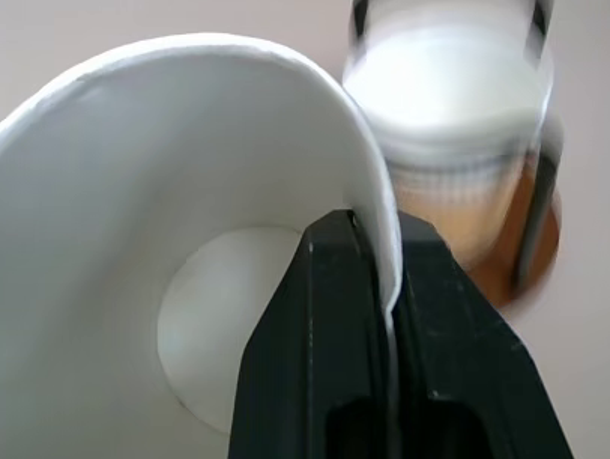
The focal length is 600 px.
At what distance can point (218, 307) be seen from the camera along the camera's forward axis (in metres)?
0.132

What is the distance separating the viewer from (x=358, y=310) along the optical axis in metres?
0.066

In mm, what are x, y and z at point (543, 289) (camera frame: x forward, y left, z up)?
(260, -104, -26)

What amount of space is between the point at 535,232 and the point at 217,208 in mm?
168

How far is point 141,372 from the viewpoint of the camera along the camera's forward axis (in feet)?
0.413

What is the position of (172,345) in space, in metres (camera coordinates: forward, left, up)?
(0.133, 0.030, -0.026)

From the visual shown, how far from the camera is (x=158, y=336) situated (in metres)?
0.134

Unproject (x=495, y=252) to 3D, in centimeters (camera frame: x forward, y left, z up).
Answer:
(25.5, -8.1, -0.9)

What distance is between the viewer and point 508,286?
253mm

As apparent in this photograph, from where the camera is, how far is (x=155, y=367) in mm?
131

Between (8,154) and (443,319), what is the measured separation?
59 mm

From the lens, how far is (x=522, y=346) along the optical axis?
64 mm

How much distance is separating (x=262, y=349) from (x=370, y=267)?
17mm

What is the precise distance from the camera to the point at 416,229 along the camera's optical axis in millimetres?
75

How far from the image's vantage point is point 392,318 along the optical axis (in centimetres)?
6.9
